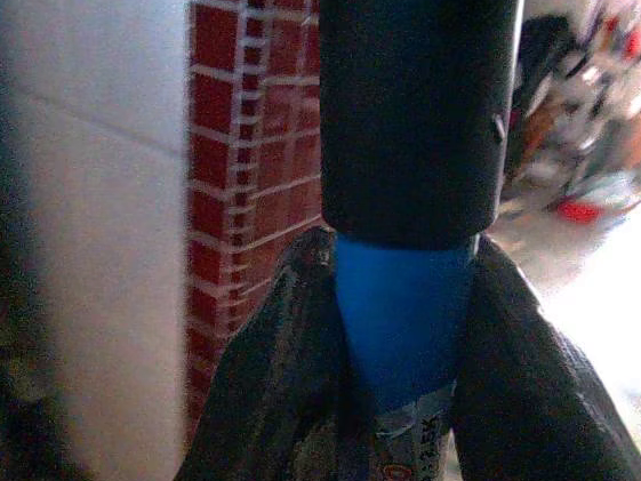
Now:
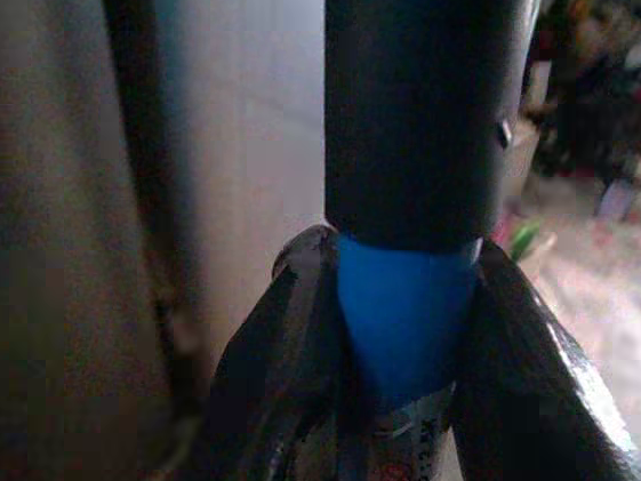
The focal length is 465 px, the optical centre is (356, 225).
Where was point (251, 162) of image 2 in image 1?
[92, 191]
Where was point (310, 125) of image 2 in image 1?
[150, 149]
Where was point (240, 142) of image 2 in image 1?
[78, 169]
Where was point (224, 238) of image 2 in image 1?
[69, 274]
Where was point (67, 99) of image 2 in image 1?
out of view
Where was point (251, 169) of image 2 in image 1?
[93, 198]
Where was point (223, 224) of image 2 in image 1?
[66, 259]
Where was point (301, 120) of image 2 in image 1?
[140, 144]
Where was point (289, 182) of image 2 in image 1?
[134, 208]
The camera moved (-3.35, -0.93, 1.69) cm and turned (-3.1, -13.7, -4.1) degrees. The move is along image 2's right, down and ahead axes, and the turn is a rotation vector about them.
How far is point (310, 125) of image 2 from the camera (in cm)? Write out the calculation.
Match in image 1: (150, 149)
Lens distortion: small
With the camera's turn undone = (150, 149) rotated by (3.1, 13.7, 4.1) degrees = (277, 119)
Shift in x = 277 - 310 = -33 px
Pixels from centre = 277 - 356 = -79 px
Depth = (focal length × move right - pixels from centre × move ahead) / shift = (465 × (-3.35) - (-79) × 1.69) / (-33) = (-1557.75 - (-133.51)) / (-33) = -1424.24 / (-33) = 43.2 cm
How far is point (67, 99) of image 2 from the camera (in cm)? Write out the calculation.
Match in image 1: out of view, so can't triangulate
Estimated depth ≈ 48.4 cm
